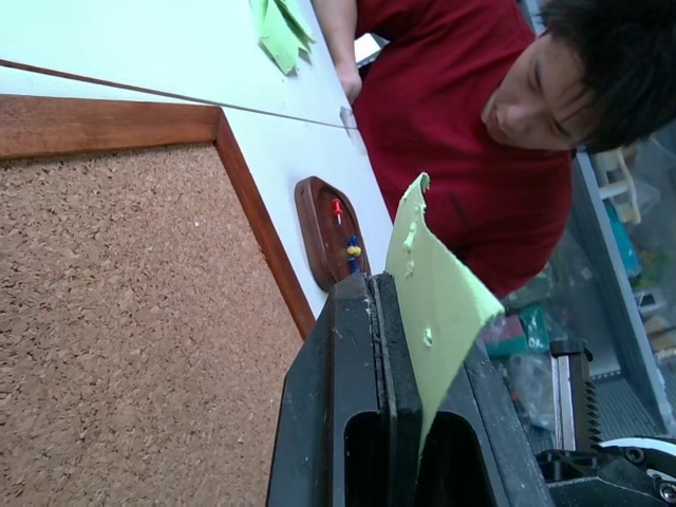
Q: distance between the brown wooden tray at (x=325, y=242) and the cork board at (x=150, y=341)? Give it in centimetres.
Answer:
16.0
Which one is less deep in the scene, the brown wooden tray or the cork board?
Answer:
cork board
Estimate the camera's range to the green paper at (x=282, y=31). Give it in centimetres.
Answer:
35.6
